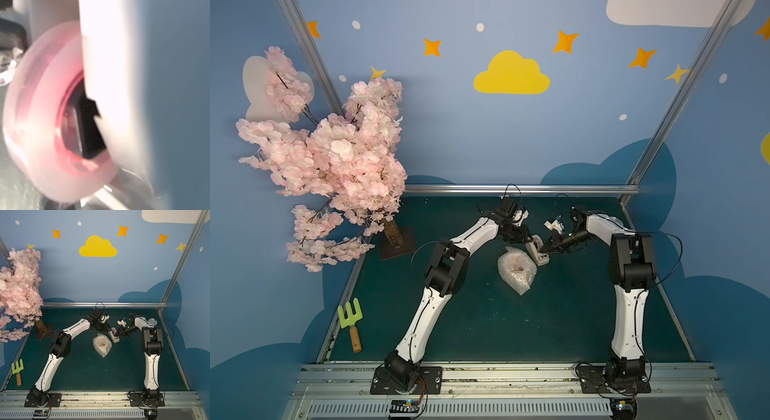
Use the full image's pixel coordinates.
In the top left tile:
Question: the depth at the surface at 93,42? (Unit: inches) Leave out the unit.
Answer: 2.6

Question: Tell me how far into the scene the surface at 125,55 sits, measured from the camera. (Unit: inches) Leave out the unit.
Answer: 2.4

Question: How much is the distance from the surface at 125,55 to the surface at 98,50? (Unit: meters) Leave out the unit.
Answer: 0.007

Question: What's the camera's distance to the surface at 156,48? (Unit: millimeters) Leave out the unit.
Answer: 64

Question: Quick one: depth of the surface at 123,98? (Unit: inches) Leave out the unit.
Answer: 2.6

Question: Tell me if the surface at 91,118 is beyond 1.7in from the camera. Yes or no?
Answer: yes

